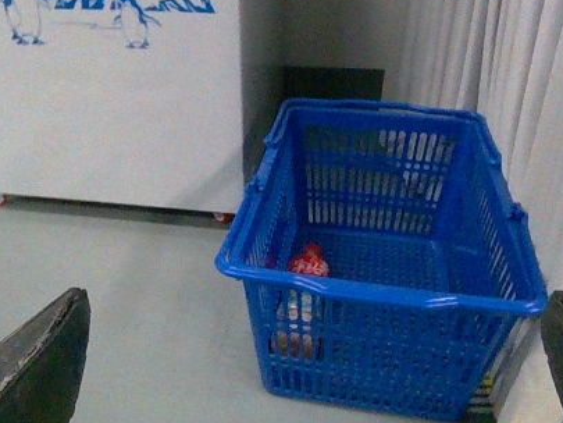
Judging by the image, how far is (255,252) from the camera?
66.6 cm

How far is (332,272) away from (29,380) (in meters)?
0.824

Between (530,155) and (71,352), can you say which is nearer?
(71,352)

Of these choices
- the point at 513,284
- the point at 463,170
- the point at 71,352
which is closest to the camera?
the point at 71,352

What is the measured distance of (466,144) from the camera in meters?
0.823

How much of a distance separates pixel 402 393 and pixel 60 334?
25.33 inches

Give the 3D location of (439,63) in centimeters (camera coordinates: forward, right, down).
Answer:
(98.7, 28.4, -26.6)

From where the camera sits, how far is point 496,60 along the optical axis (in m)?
0.716

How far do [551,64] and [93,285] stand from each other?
0.688 metres

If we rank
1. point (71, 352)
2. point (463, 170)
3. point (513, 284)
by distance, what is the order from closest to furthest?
point (71, 352) → point (513, 284) → point (463, 170)

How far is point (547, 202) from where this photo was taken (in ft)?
1.992

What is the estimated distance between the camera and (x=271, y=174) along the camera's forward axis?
73.3 cm

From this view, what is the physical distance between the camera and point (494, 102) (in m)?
0.747

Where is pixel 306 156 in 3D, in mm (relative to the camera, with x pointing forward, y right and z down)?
(902, 40, -90)

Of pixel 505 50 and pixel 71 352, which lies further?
pixel 505 50

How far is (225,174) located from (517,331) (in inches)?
18.97

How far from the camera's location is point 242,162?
87.9 cm

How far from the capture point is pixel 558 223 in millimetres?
579

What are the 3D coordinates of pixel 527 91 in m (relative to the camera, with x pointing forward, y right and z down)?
(0.637, 0.283, -0.139)

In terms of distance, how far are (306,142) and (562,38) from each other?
0.422 meters

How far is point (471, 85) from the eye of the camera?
2.688 ft

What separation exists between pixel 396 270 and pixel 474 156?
0.228m
